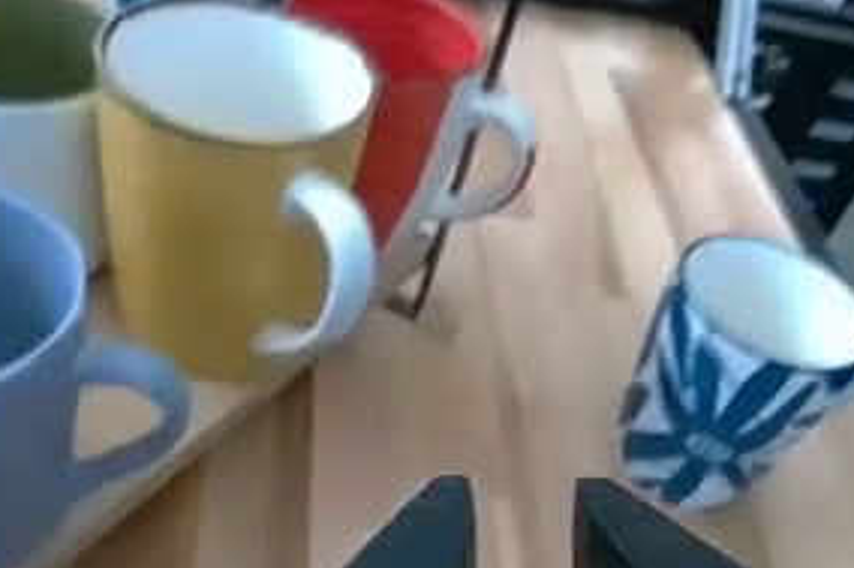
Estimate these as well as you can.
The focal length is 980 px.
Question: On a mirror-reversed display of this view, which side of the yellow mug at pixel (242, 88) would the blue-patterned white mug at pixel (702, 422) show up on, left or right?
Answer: Left

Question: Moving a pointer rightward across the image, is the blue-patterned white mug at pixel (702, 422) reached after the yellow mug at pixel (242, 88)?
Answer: Yes

